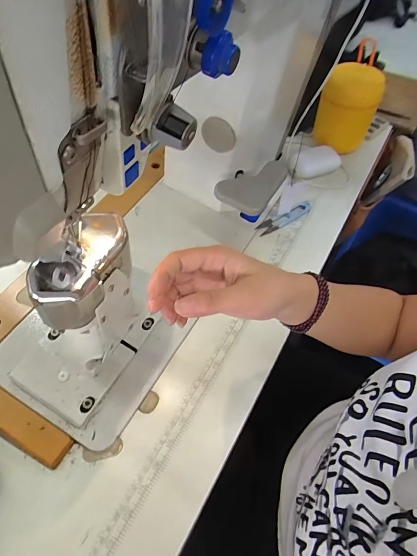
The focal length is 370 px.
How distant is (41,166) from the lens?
0.161 meters

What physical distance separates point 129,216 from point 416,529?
1.578 ft

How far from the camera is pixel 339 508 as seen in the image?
0.862ft

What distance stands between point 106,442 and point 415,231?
2.594ft

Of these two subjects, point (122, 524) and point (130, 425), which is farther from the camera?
point (130, 425)

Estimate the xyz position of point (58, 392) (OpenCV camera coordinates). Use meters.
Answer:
(-0.166, 0.126, 0.406)

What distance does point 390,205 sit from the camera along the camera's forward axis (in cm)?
81.0

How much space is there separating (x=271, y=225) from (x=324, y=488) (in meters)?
0.371

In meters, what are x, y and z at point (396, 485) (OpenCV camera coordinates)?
(0.132, 0.146, 0.258)

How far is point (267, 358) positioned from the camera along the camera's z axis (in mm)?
446

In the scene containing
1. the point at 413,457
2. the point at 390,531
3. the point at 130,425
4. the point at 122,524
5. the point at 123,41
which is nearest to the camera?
the point at 123,41

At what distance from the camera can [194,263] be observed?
0.950ft

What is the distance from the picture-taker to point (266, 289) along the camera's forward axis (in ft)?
0.927

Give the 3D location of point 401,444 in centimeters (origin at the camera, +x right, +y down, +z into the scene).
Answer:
(14.7, 12.7, 28.0)

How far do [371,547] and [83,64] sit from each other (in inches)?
12.18

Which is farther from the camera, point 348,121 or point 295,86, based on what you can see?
point 348,121

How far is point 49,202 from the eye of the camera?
0.570 ft

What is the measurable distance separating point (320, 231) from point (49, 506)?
19.87 inches

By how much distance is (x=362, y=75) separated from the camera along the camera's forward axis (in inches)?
23.00

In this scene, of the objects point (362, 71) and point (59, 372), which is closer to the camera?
point (59, 372)

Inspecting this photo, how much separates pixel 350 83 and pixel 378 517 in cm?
58.3

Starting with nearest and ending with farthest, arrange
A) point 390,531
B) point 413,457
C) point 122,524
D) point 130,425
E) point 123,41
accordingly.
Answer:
1. point 123,41
2. point 390,531
3. point 413,457
4. point 122,524
5. point 130,425

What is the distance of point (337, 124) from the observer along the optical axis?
0.611 m
